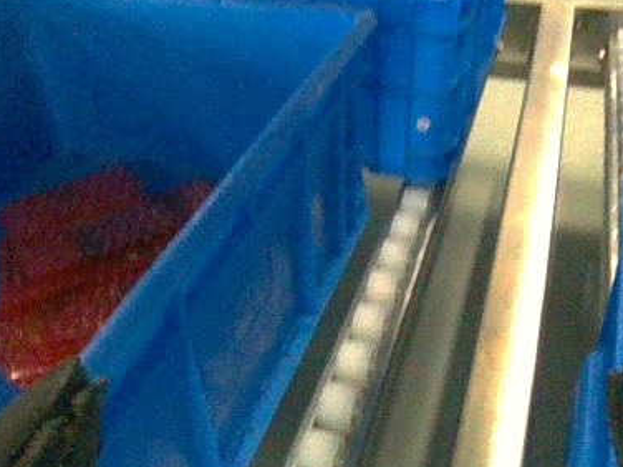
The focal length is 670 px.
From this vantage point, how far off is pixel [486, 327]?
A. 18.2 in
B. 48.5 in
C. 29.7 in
A
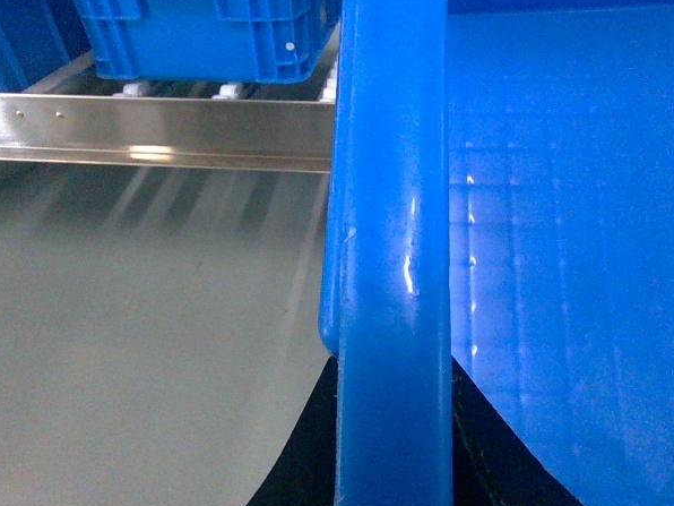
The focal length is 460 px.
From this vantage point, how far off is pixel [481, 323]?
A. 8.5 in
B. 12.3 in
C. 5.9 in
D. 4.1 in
A
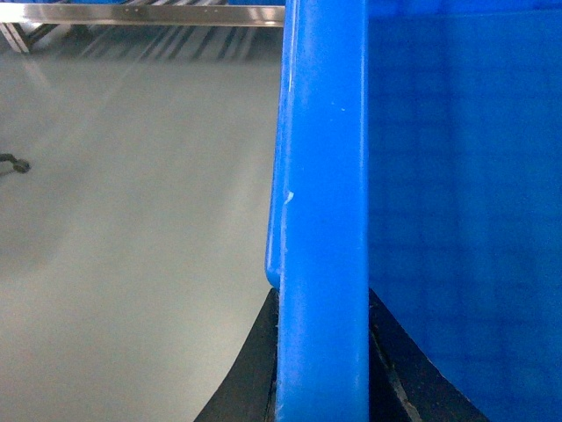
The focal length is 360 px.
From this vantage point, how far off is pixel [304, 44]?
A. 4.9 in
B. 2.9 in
B
